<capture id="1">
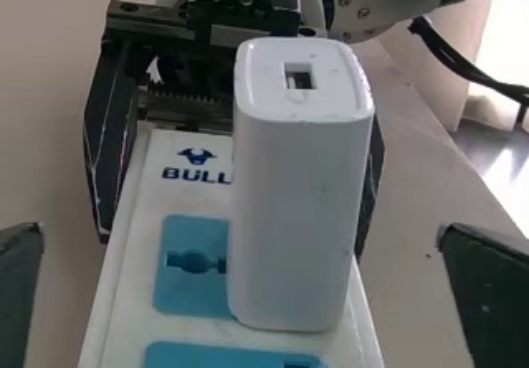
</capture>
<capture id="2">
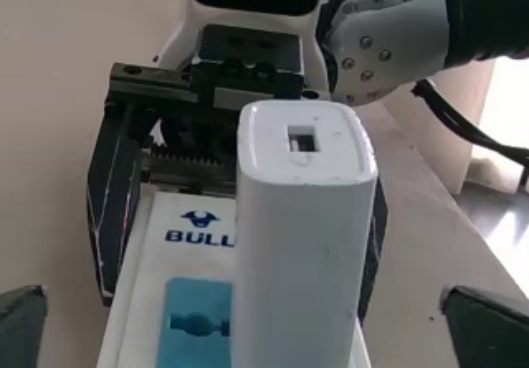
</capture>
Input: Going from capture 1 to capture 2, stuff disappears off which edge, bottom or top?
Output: Bottom.
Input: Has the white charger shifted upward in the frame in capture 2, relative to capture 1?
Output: No.
